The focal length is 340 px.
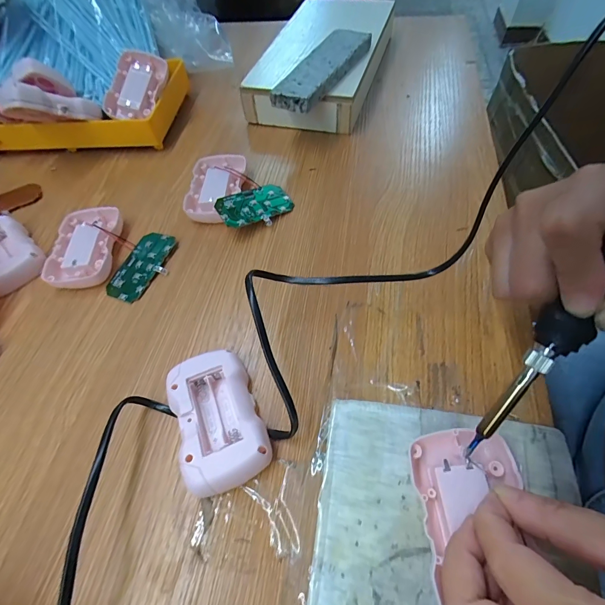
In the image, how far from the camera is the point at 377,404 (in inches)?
8.65

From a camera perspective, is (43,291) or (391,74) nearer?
(43,291)

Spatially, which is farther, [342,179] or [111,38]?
[111,38]

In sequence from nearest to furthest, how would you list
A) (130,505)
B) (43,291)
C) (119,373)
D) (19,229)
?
(130,505)
(119,373)
(43,291)
(19,229)

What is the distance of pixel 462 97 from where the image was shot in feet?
1.365

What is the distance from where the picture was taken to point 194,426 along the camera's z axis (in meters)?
0.207

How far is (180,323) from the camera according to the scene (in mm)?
271

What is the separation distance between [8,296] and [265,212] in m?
0.244

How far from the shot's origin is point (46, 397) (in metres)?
0.246

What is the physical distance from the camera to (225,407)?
0.225 m

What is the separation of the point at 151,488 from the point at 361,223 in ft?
0.871

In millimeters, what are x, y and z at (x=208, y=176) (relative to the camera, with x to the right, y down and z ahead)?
(-100, -133, 354)

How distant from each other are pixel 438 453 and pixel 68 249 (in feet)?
1.138

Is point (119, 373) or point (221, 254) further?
point (221, 254)

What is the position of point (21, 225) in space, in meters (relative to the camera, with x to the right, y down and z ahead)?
(-0.288, -0.079, 0.344)

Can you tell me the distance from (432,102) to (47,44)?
473 millimetres

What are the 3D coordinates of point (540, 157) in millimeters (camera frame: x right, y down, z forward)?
(512, -311, 722)

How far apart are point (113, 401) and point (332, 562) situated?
178mm

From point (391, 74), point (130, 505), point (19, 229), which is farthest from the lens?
point (391, 74)

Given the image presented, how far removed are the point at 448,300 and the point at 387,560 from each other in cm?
17.9

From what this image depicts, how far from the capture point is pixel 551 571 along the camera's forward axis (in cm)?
11.9

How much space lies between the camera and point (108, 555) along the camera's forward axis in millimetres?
191

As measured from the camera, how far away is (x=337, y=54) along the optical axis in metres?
0.369
